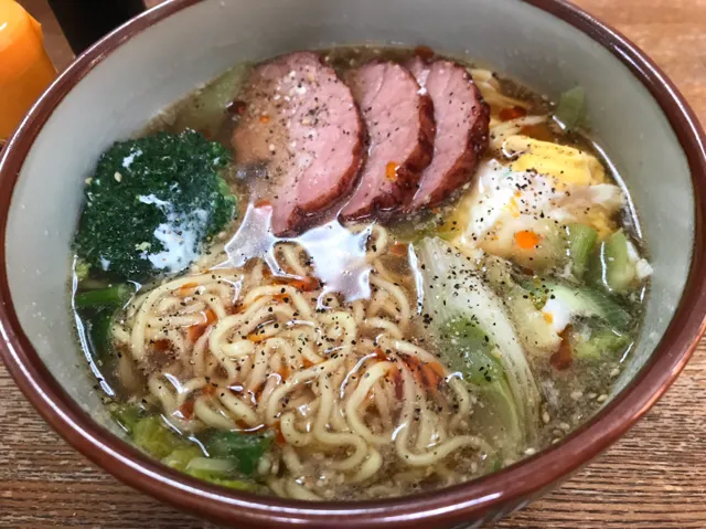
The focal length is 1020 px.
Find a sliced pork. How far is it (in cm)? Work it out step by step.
Location: (299, 138)
Edge pixels: (290, 54), (308, 224)
Apparent size = √((308 − 290)² + (224 − 54)²) = 171 px
Actual size ≈ 5.3 cm
Distance = focal length × actual size ÷ apparent size = 1020 × 5.3 ÷ 171 = 31.6 cm
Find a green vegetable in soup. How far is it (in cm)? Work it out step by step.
Location: (480, 346)
Edge pixels: (429, 237), (524, 445)
Apparent size = √((524 − 429)² + (445 − 237)²) = 229 px
Actual size ≈ 6.1 cm
Distance = focal length × actual size ÷ apparent size = 1020 × 6.1 ÷ 229 = 27.2 cm
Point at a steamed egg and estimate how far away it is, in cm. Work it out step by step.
Location: (538, 202)
Edge pixels: (461, 237), (605, 180)
Apparent size = √((605 − 461)² + (237 − 180)²) = 155 px
Actual size ≈ 4.5 cm
Distance = focal length × actual size ÷ apparent size = 1020 × 4.5 ÷ 155 = 29.6 cm
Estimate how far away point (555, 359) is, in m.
0.277
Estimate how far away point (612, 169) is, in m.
0.313
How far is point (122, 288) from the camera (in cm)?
29.3
